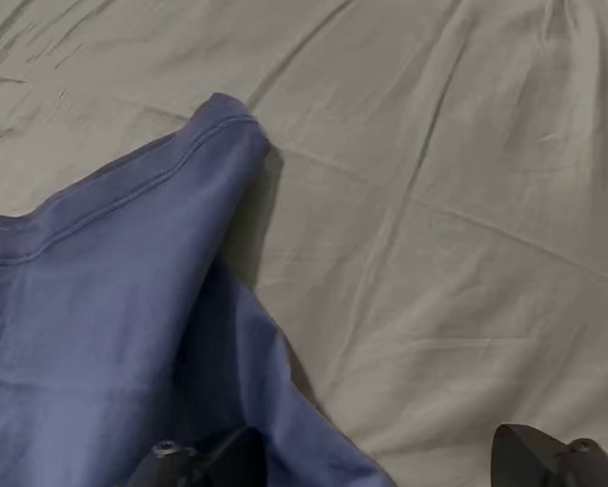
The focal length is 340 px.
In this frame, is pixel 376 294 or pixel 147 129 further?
pixel 147 129

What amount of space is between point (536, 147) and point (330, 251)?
0.103 meters

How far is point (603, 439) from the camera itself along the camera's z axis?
0.071 m

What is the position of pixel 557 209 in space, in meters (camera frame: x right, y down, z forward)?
(0.100, -0.017, 0.109)

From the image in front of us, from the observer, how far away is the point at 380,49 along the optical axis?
0.492 feet

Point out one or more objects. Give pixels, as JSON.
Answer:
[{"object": "shirt", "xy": [85, 324]}]

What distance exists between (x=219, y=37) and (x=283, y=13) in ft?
0.126

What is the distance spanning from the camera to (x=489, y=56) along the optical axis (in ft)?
0.485

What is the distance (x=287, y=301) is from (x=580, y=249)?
114mm

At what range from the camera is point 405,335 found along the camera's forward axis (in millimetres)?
96

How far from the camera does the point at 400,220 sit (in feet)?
0.367

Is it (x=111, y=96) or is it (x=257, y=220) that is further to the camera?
(x=111, y=96)

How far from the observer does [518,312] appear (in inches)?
3.73

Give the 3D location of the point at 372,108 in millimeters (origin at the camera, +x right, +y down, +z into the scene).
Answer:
(26, -57, 133)

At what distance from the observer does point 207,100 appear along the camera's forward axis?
14.1 centimetres

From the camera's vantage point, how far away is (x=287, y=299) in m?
0.105

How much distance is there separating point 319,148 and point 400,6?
0.125m

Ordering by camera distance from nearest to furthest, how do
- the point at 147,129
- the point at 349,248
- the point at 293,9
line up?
the point at 349,248, the point at 147,129, the point at 293,9
